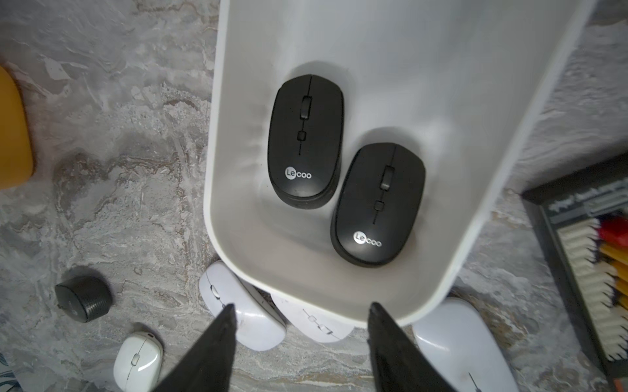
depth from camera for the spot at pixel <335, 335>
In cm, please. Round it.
Estimated at 22 cm.

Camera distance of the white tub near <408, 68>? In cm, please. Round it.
17 cm or so.

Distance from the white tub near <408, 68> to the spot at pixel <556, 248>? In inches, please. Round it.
approx 6 in

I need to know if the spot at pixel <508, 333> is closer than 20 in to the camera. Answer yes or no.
yes

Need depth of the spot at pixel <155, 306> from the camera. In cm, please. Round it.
About 29 cm.

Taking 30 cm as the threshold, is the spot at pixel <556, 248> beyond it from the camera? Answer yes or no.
no

